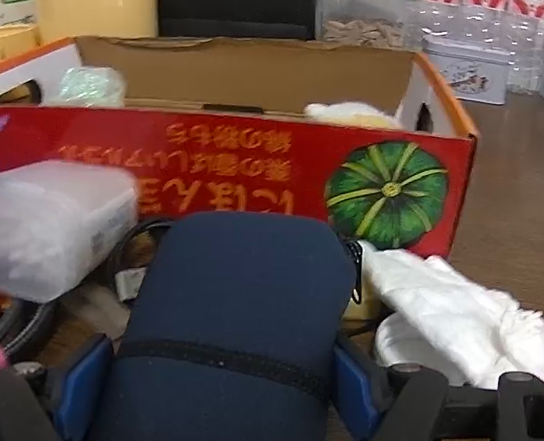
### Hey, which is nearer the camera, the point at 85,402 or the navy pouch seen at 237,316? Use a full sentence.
Between the point at 85,402 and the navy pouch seen at 237,316, the one closer to the camera is the point at 85,402.

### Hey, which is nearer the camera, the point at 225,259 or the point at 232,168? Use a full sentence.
Between the point at 225,259 and the point at 232,168, the one closer to the camera is the point at 225,259.

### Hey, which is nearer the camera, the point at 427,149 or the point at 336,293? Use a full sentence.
Between the point at 427,149 and the point at 336,293, the one closer to the camera is the point at 336,293.

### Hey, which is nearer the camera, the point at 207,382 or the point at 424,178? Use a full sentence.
Between the point at 207,382 and the point at 424,178, the one closer to the camera is the point at 207,382.

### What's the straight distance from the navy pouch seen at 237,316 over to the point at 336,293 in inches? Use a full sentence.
The estimated distance from the point at 336,293 to the navy pouch seen at 237,316 is 1.2 inches.

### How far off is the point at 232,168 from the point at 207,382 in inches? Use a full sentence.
The segment joining the point at 207,382 and the point at 232,168 has a length of 5.9 inches.

